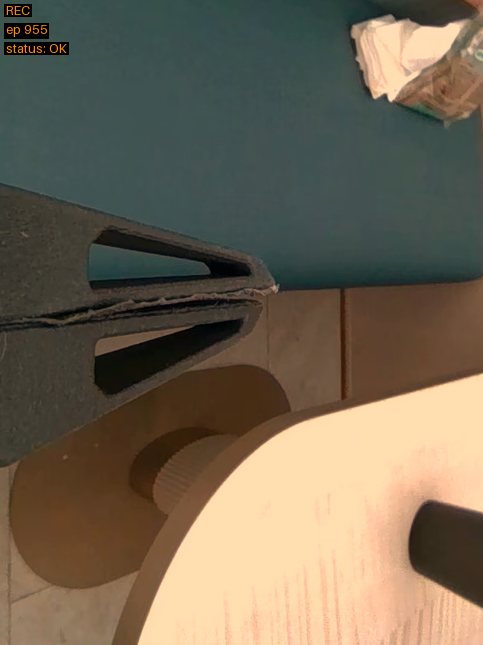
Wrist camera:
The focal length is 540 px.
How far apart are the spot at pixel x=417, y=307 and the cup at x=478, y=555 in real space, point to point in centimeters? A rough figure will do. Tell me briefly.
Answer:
Best guess: 116 centimetres.
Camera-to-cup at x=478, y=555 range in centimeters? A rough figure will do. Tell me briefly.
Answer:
45 centimetres or so.
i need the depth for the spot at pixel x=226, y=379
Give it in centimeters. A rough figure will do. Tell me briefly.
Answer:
Approximately 139 centimetres.
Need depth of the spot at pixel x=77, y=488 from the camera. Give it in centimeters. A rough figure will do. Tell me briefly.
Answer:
It's 112 centimetres away.
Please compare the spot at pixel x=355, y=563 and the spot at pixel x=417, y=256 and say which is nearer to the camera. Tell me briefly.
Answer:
The spot at pixel x=355, y=563 is closer.
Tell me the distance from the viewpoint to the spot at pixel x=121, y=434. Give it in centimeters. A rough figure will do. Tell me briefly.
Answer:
It's 117 centimetres away.
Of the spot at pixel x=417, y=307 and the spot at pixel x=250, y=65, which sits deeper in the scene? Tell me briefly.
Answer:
That would be the spot at pixel x=417, y=307.
